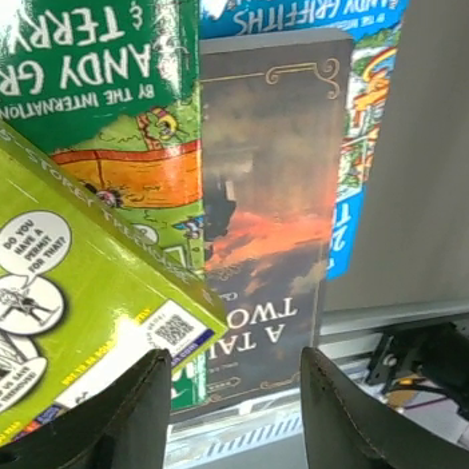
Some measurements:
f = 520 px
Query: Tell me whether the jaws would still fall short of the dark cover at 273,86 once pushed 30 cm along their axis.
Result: No.
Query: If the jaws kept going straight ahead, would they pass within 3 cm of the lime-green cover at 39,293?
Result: No.
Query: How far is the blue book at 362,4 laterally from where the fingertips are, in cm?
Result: right: 6.1
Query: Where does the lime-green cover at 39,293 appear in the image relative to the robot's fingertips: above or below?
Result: Above.
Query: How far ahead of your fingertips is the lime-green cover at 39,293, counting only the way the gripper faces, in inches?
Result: 1.4
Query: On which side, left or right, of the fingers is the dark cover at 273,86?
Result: right
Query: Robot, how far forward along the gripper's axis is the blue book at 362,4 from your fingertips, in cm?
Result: 19.0
